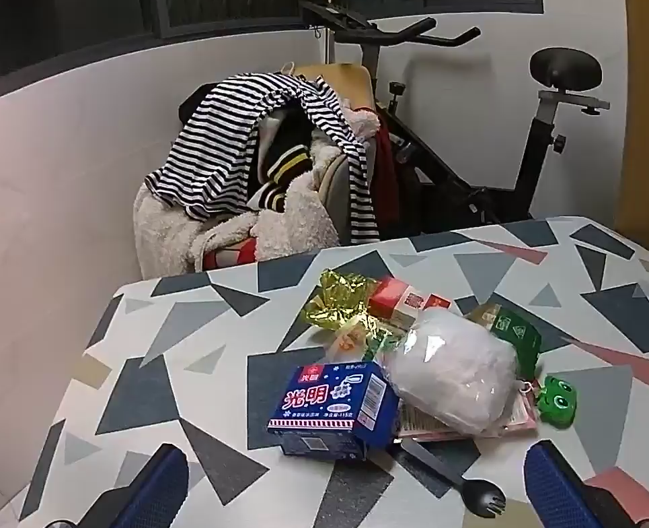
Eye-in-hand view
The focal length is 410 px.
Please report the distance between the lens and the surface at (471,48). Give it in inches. 49.3
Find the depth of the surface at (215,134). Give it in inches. 38.2
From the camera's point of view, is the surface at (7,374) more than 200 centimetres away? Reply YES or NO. NO.
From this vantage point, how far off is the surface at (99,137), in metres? 0.995
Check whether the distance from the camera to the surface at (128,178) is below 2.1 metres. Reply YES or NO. YES.
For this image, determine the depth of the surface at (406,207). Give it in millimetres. 1335
